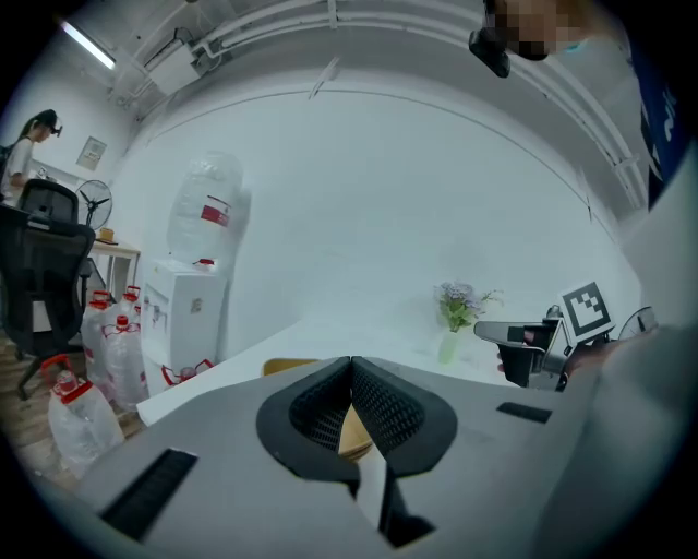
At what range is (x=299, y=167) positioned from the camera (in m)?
0.740

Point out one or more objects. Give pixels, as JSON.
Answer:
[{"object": "container", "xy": [289, 368]}]

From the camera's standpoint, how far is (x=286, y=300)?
70.6 cm

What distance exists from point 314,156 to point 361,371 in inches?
37.95

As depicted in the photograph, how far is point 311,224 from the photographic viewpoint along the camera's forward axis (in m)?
0.717

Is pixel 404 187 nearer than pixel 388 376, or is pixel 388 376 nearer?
pixel 388 376

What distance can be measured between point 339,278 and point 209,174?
74.2 cm

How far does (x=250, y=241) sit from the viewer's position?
736 millimetres

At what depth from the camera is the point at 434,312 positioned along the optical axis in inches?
26.01

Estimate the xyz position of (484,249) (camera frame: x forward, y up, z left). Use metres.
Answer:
(0.656, 0.138, -0.650)

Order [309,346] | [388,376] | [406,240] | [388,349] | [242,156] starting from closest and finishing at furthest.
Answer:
[388,376]
[309,346]
[388,349]
[406,240]
[242,156]

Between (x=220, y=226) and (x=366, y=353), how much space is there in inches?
32.53

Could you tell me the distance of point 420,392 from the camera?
62 mm

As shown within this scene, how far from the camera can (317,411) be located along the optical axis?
7.0 centimetres

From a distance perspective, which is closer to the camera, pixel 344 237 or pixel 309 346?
pixel 309 346

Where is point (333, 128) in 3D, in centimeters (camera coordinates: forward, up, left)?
(74.3, 85.1, 9.1)

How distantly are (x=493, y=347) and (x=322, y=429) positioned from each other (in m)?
0.949

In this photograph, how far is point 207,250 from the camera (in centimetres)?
61.2
